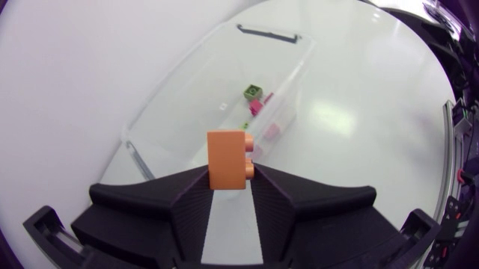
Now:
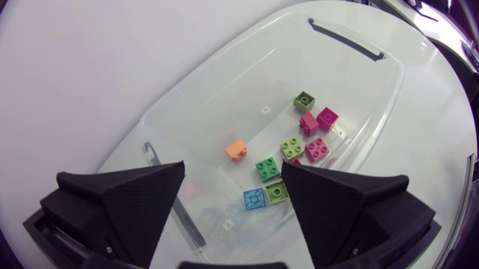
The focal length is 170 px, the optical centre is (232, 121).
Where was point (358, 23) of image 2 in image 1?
[304, 11]
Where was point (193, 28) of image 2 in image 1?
[155, 51]
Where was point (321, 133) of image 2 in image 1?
hidden
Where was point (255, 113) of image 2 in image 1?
[212, 110]
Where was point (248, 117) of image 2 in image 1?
[207, 114]
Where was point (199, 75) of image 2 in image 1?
[159, 89]
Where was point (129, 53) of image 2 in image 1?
[106, 82]
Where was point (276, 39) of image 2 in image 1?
[214, 49]
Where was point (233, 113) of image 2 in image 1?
[192, 113]
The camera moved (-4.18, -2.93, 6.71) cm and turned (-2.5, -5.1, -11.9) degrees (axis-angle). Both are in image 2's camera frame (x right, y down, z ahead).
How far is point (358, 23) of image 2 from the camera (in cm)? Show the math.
Match in image 1: (304, 11)
Lens distortion: too large to triangulate
Estimated depth ≈ 40.7 cm
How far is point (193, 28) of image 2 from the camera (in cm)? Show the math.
Match in image 1: (155, 51)
Lens distortion: too large to triangulate
Estimated depth ≈ 41.4 cm
